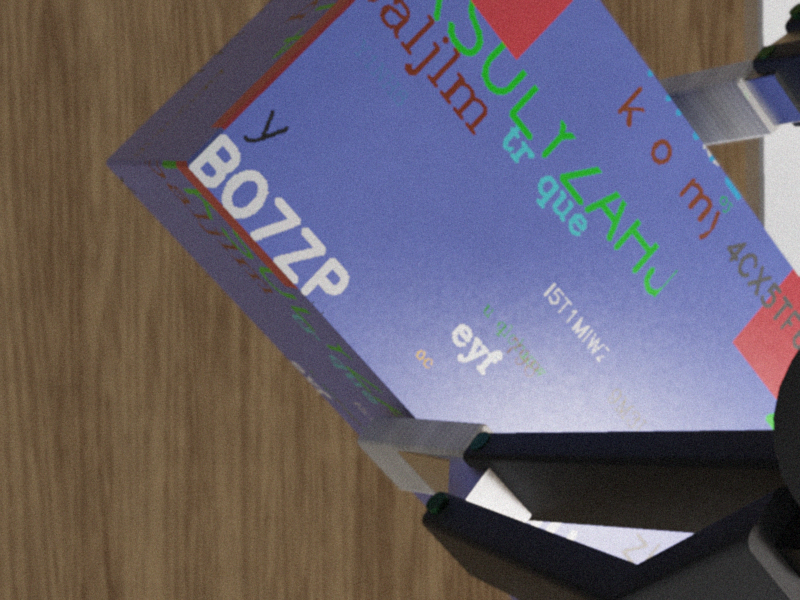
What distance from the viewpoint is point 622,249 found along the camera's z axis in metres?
0.33

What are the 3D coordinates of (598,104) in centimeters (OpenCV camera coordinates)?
(4.4, -4.3, 32.6)

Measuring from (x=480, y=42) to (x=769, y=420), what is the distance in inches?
4.67

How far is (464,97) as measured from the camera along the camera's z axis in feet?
1.02

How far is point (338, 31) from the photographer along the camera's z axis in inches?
11.69

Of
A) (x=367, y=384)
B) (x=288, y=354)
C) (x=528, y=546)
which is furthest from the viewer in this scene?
(x=288, y=354)

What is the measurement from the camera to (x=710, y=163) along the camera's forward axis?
34.1cm

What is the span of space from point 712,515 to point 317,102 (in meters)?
0.11

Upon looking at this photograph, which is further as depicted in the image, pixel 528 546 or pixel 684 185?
pixel 684 185

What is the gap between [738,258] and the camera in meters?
0.35

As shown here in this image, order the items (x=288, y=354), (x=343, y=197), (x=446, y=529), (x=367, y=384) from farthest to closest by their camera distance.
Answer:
1. (x=288, y=354)
2. (x=367, y=384)
3. (x=343, y=197)
4. (x=446, y=529)

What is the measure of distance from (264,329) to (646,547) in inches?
4.07

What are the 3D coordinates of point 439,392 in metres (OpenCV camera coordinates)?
(0.008, 0.020, 0.315)

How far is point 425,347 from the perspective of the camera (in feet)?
1.02

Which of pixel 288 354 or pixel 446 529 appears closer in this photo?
pixel 446 529

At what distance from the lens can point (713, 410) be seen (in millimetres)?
348

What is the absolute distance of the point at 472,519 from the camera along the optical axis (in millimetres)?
267

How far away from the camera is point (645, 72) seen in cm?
33.1

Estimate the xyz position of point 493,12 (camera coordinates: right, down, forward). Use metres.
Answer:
(0.020, -0.061, 0.312)

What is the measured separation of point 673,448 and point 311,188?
96mm

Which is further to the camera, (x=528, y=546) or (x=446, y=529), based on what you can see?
(x=446, y=529)

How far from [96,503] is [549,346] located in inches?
53.67

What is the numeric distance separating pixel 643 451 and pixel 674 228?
10.4 cm
